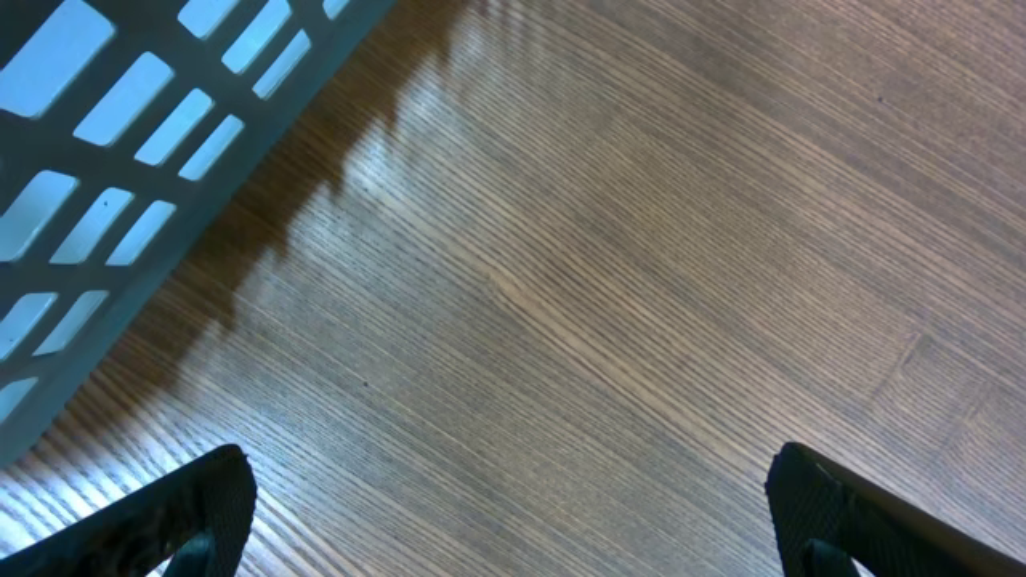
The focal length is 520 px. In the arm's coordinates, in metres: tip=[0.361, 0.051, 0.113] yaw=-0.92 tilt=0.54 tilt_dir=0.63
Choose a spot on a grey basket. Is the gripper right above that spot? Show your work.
Grey basket: pixel (157, 88)
Where the gripper would land: (509, 395)
Error right in the picture ≈ -0.094 m
Error up in the picture ≈ 0.089 m
Picture right, in the arm's axes = (cos(yaw), sin(yaw)) = (cos(-0.92), sin(-0.92)) = (0.606, -0.796)
Picture up, in the arm's axes = (-sin(yaw), cos(yaw)) = (0.796, 0.606)
Move = error right × picture right + error up × picture up = -0.094 × (0.606, -0.796) + 0.089 × (0.796, 0.606) = (0.014, 0.129) m
Target = tip + move = (0.361, 0.051) + (0.014, 0.129) = (0.375, 0.180) m
Length of the move = √(0.014² + 0.129²) = 0.130 m
Lined up (within 0.02 m)? 0.130 ≥ 0.02, so no
